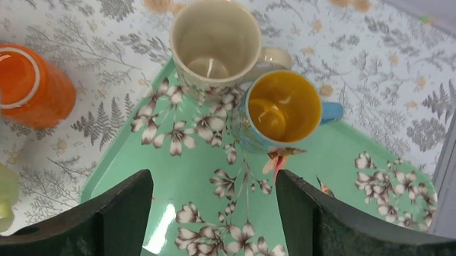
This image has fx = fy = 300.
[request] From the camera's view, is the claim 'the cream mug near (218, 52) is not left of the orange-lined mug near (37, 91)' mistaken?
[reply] no
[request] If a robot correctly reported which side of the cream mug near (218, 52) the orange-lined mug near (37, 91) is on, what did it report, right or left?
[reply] left
